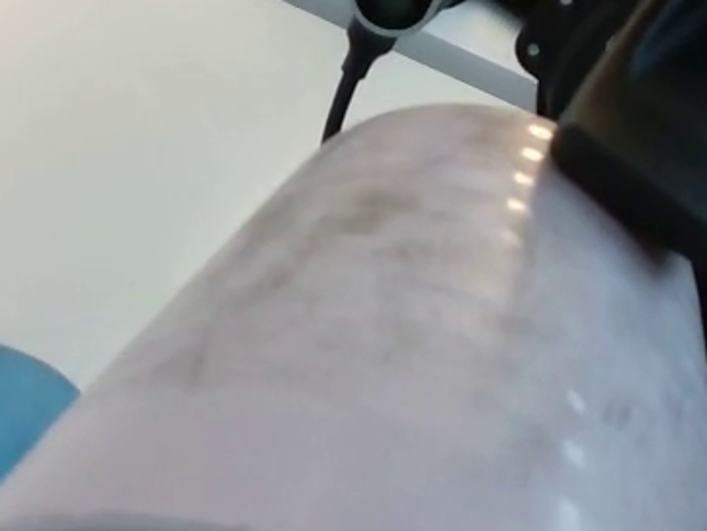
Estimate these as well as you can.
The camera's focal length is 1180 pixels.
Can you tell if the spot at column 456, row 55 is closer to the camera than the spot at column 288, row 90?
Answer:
No
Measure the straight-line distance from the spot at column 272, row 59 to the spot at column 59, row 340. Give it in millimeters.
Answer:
453
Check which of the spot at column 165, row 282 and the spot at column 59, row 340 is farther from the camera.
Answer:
spot at column 165, row 282
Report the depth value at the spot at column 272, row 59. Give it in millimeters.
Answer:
939
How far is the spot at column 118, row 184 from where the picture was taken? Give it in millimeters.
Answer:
682
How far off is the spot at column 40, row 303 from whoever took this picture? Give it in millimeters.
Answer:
556
